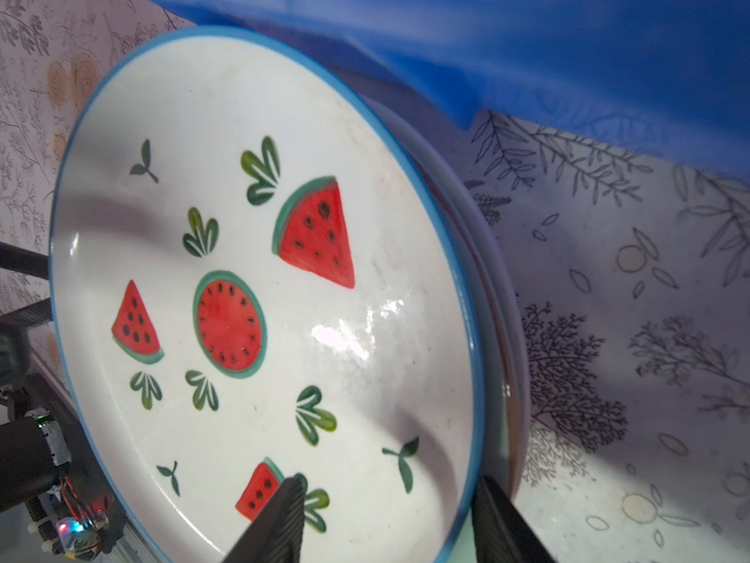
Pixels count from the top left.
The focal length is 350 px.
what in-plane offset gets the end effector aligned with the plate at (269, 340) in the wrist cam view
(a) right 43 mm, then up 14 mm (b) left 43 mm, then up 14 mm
b
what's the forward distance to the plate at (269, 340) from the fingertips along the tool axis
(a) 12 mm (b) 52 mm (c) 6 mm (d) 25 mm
b
